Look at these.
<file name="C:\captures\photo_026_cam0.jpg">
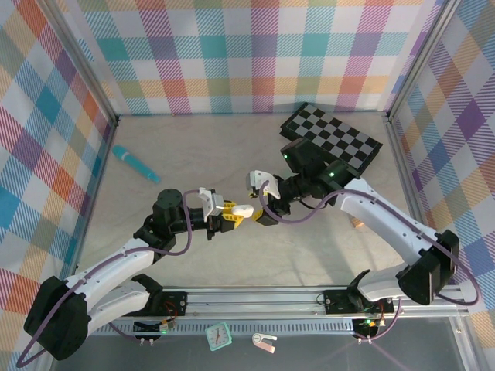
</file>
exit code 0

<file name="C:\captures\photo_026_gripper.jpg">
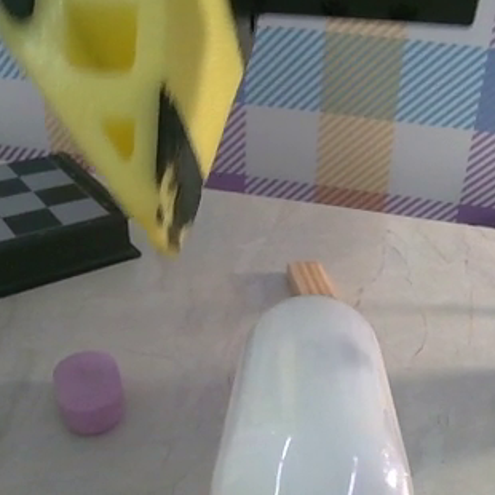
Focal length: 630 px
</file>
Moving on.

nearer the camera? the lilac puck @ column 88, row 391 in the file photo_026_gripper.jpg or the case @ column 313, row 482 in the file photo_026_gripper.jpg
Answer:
The case, it seems.
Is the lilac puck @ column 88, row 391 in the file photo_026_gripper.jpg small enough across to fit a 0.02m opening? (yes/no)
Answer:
No
